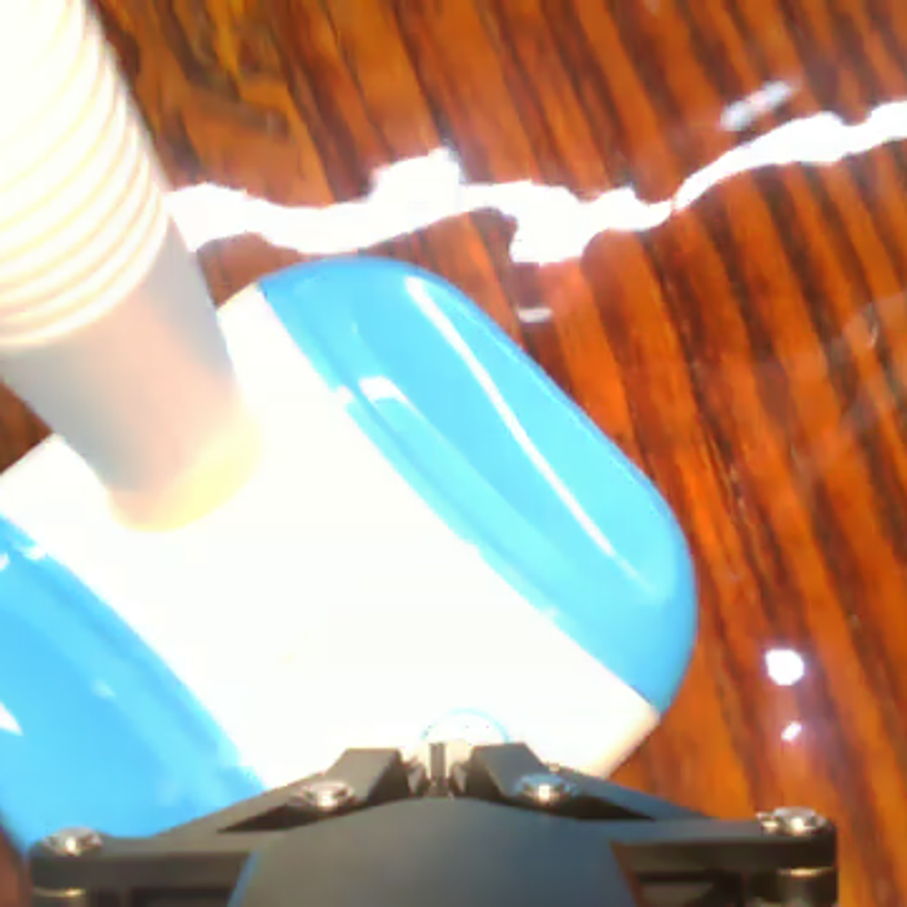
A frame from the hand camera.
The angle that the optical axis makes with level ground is 76 degrees.
